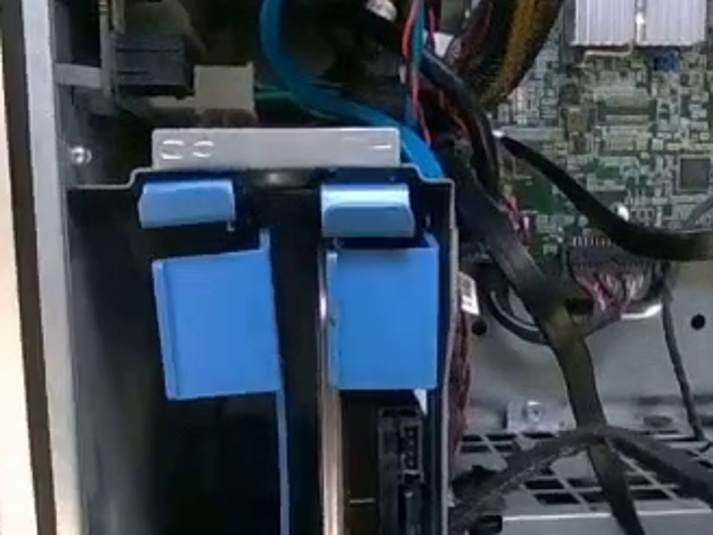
For the point at column 42, row 177 versus the point at column 135, row 414, closer to the camera is the point at column 42, row 177.
The vector from the point at column 255, row 66 to the point at column 214, row 112 has a length of 2 centimetres.
The camera is separated from the point at column 255, row 66 by 22 centimetres.
